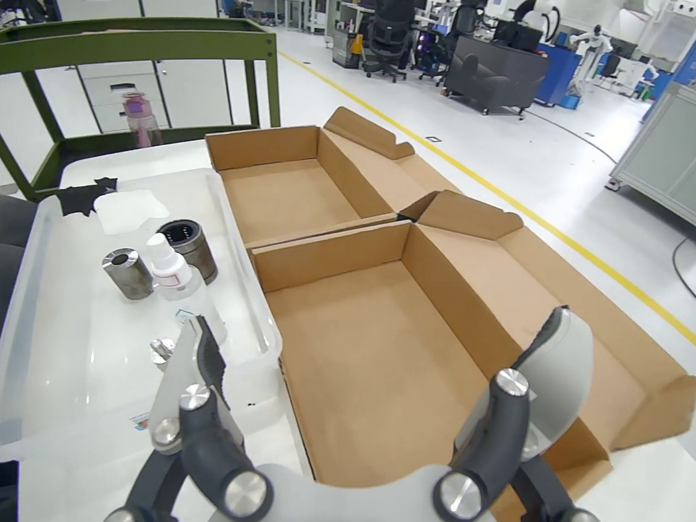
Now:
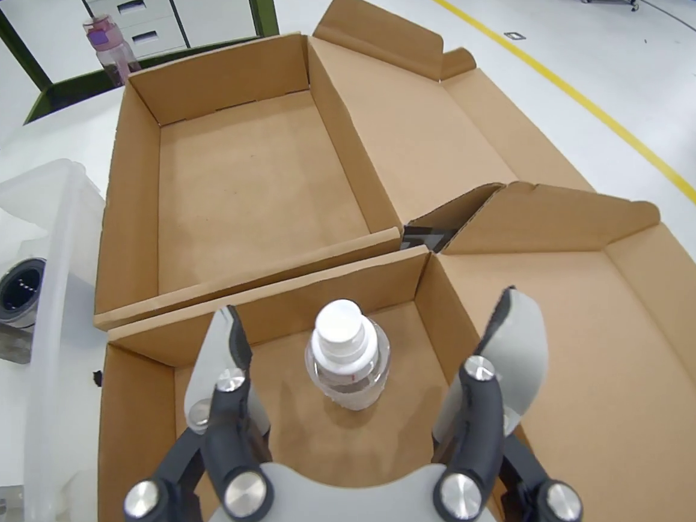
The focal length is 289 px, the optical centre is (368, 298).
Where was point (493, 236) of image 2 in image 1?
[439, 218]
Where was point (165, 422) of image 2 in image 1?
hidden
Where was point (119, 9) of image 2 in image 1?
[112, 88]
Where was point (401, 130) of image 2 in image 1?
[383, 178]
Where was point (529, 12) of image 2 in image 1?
[444, 122]
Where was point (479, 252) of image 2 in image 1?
[434, 227]
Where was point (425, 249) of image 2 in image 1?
[409, 220]
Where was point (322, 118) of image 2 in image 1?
[329, 174]
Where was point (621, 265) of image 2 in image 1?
[507, 247]
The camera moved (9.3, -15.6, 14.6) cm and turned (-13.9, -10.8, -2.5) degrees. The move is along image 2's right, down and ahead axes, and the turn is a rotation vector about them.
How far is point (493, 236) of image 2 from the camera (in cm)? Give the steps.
Match in image 1: (439, 218)
Lens distortion: small
Without the rotation = (439, 218) rotated by (13.9, 10.8, 2.5) degrees = (518, 131)
Shift in y = 131 - 236 = -105 px
Pixels from centre = 131 - 298 = -167 px
Depth = (focal length * move down - pixels from centre * move ahead) / shift = (289 * (-15.6) - (-167) * 14.6) / (-105) = (-4508.4 - (-2438.2)) / (-105) = -2070.2 / (-105) = 19.7 cm
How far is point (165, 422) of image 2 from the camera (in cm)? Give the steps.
Match in image 1: hidden, so can't triangulate
Depth by eye: about 20.0 cm
